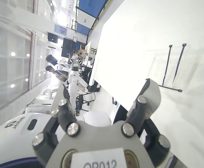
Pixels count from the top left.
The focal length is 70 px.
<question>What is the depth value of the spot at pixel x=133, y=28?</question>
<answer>34.0 cm</answer>
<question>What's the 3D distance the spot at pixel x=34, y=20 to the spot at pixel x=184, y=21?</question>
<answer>474.3 cm</answer>
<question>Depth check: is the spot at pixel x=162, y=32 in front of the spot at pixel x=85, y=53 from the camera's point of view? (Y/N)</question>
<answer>Y</answer>
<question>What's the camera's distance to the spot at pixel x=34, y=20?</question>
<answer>289.2 cm</answer>
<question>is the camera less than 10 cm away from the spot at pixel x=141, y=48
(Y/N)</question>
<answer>N</answer>
